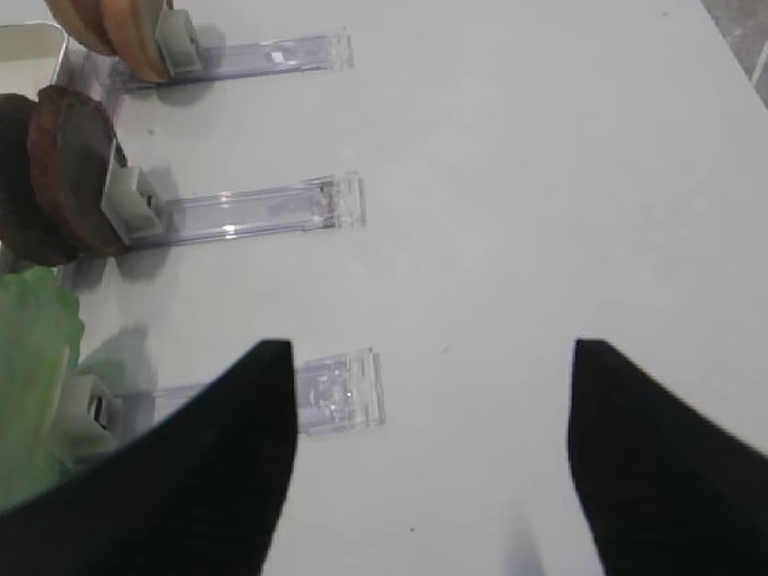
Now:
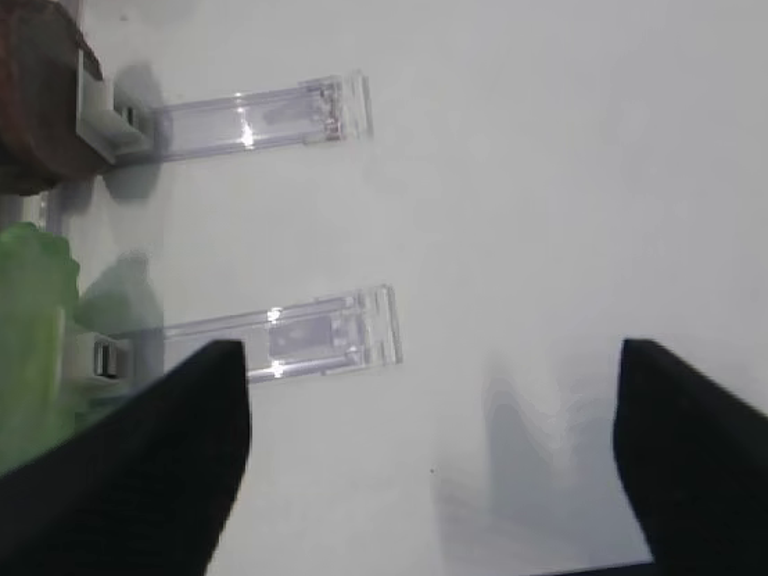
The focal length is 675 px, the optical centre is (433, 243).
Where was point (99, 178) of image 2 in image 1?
[111, 260]
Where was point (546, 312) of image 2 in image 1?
[524, 376]
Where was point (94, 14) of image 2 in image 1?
[125, 129]
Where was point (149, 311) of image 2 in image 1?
[143, 376]
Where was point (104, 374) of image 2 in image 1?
[97, 422]
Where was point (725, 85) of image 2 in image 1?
[677, 186]
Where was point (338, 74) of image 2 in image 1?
[337, 174]
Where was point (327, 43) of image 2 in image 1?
[329, 152]
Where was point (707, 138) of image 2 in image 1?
[664, 228]
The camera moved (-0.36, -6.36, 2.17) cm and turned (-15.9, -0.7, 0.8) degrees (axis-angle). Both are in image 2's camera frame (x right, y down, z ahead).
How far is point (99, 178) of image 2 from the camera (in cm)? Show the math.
Match in image 1: (111, 260)
Lens distortion: small
Without the rotation = (111, 260) rotated by (15.9, 0.7, -0.8) degrees = (110, 74)
Parallax in y = 74 - 178 = -104 px
Pixels from centre = 74 - 243 = -169 px
Depth = (focal length * move down - pixels from centre * move ahead) / parallax = (675 * (-6.36) - (-169) * 2.17) / (-104) = (-4293 - (-366.73)) / (-104) = -3926.27 / (-104) = 37.8 cm
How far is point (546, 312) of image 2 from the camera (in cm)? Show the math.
Match in image 1: (524, 376)
Lens distortion: small
Without the rotation = (524, 376) rotated by (15.9, 0.7, -0.8) degrees = (532, 186)
Parallax in y = 186 - 312 = -126 px
Pixels from centre = 186 - 243 = -57 px
Depth = (focal length * move down - pixels from centre * move ahead) / parallax = (675 * (-6.36) - (-57) * 2.17) / (-126) = (-4293 - (-123.69)) / (-126) = -4169.31 / (-126) = 33.1 cm
